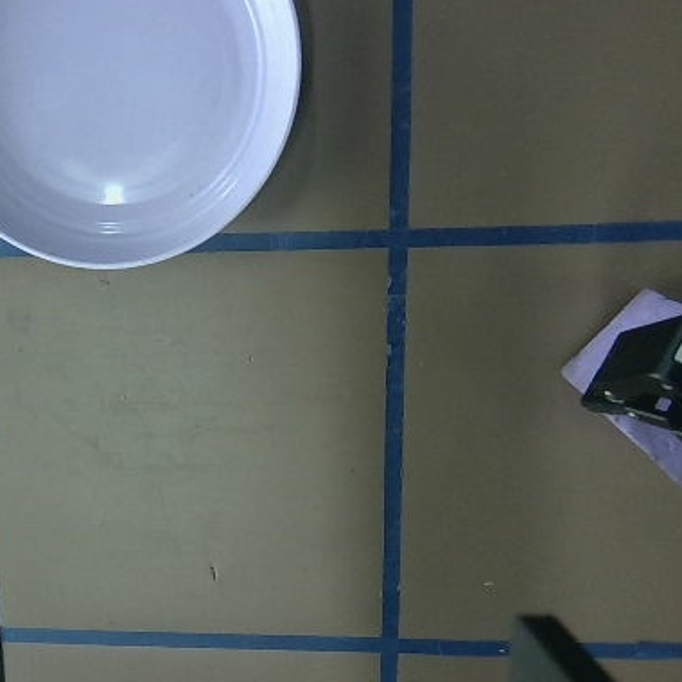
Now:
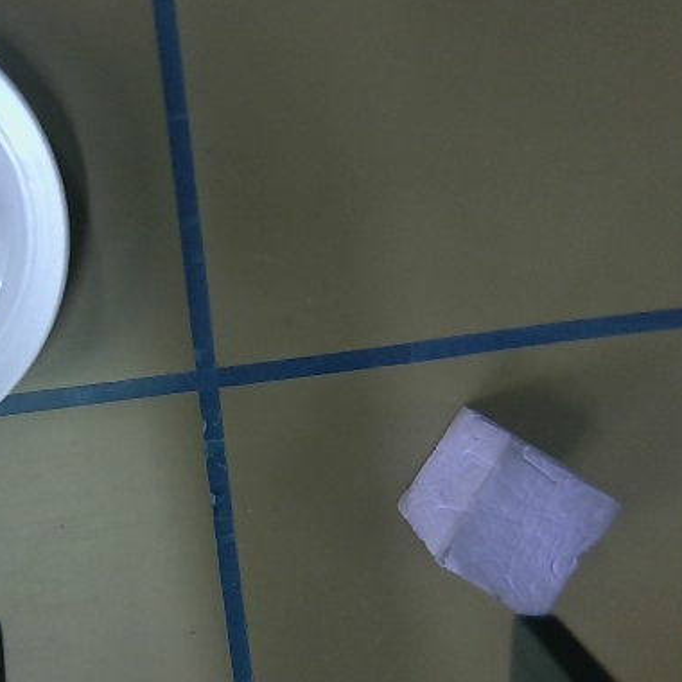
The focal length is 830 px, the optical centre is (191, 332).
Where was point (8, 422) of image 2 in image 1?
[214, 258]
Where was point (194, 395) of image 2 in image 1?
[384, 252]
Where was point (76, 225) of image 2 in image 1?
[299, 84]
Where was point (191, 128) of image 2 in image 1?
[416, 2]
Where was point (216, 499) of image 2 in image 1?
[391, 350]
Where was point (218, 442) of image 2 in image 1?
[400, 297]
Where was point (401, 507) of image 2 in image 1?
[566, 373]
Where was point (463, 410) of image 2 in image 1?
[645, 290]
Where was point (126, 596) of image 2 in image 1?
[296, 429]
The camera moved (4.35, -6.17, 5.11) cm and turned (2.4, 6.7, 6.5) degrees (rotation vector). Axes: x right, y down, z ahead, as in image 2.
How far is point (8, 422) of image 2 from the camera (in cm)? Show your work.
In image 1: (214, 258)
Lens distortion: small
Corrected for the turn = (214, 258) rotated by (-2.4, -6.7, -6.5) degrees = (110, 296)
Shift in y = 296 − 422 = -126 px
Pixels from centre = 296 − 332 = -36 px
Depth = (focal length × move down − pixels from centre × move ahead) / shift = (830 × (-6.17) − (-36) × 5.11) / (-126) = (-5121.1 − (-183.96)) / (-126) = -4937.14 / (-126) = 39.2 cm
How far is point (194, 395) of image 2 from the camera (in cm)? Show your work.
In image 1: (384, 252)
Lens distortion: small
Corrected for the turn = (384, 252) rotated by (-2.4, -6.7, -6.5) degrees = (276, 273)
Shift in y = 273 − 395 = -122 px
Pixels from centre = 273 − 332 = -59 px
Depth = (focal length × move down − pixels from centre × move ahead) / shift = (830 × (-6.17) − (-59) × 5.11) / (-122) = (-5121.1 − (-301.49)) / (-122) = -4819.61 / (-122) = 39.5 cm
